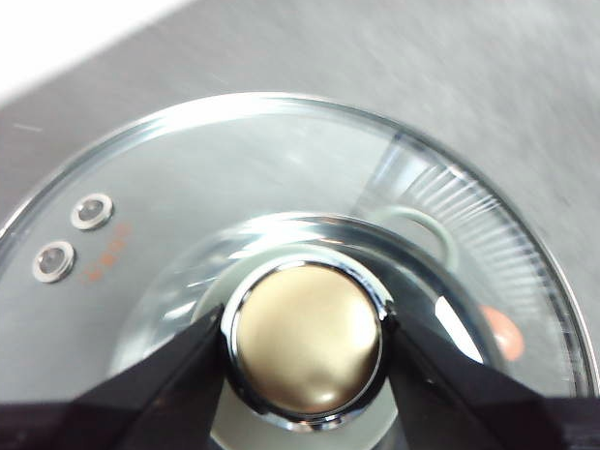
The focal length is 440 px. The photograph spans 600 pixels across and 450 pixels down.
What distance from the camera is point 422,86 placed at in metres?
0.564

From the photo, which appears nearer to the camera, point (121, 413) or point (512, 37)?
point (121, 413)

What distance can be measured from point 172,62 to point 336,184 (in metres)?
0.269

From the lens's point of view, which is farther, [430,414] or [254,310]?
[254,310]

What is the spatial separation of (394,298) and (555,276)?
75 mm

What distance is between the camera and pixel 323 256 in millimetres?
119

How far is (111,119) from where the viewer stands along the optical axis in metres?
0.505

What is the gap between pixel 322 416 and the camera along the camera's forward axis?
0.100 metres

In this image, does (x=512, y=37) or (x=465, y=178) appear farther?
(x=512, y=37)

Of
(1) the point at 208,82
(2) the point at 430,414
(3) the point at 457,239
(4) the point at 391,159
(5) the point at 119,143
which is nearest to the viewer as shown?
(2) the point at 430,414

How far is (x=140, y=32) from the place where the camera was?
0.567m

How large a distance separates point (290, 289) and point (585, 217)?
0.497 m

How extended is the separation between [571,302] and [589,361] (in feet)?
0.068

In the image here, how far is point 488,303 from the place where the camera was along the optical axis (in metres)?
0.269

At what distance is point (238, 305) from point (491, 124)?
51.9cm

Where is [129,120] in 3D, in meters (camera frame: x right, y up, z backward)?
(-0.195, 0.119, -0.507)

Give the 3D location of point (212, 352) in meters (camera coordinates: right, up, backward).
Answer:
(-0.021, -0.031, -0.105)

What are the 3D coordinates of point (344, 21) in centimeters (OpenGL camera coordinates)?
(6.1, 28.0, -60.8)

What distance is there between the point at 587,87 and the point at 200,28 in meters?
0.516

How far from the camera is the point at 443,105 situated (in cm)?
55.2

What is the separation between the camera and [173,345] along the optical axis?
10.1 centimetres

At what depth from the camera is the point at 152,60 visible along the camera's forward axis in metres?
0.550

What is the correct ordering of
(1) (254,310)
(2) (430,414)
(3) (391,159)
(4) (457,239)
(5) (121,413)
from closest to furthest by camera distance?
1. (5) (121,413)
2. (2) (430,414)
3. (1) (254,310)
4. (3) (391,159)
5. (4) (457,239)
